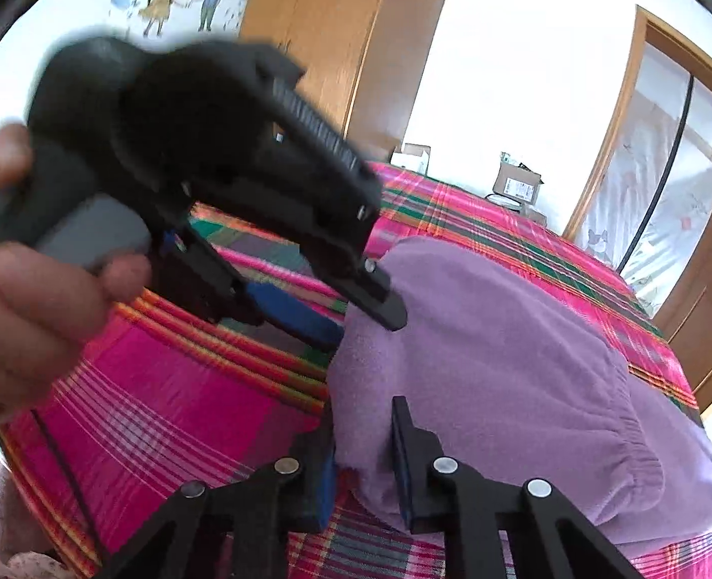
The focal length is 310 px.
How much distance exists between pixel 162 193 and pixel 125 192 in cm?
1.3

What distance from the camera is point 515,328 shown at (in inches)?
7.08

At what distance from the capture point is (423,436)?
90 millimetres

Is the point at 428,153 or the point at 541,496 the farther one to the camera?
the point at 428,153

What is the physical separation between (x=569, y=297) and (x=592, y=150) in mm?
1274

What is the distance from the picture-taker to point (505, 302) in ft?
0.617

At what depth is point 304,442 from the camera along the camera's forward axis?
8.8cm

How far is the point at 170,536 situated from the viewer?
4.6 centimetres

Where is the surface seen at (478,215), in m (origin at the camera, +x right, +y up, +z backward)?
(0.214, 0.135, -0.506)

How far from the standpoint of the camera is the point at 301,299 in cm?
21.7

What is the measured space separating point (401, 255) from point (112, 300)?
178 millimetres

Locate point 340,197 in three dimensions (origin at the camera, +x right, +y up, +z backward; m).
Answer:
(-0.005, 0.028, -0.091)

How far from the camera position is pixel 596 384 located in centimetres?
15.9

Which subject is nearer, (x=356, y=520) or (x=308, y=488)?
(x=308, y=488)

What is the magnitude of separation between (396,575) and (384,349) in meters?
0.103

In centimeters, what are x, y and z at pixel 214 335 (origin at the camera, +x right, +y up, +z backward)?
(-8.7, -2.7, -17.3)

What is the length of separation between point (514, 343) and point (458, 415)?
2.62 inches

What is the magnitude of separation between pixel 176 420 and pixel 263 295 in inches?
3.05

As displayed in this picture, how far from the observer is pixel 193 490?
0.195 feet

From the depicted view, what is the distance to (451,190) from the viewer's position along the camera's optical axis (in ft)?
1.996

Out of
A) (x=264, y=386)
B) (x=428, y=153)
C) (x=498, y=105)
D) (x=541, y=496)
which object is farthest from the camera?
(x=428, y=153)

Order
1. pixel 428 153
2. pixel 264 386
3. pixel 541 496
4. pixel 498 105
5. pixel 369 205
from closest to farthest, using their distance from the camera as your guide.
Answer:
pixel 541 496
pixel 369 205
pixel 264 386
pixel 498 105
pixel 428 153

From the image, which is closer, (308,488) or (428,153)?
(308,488)
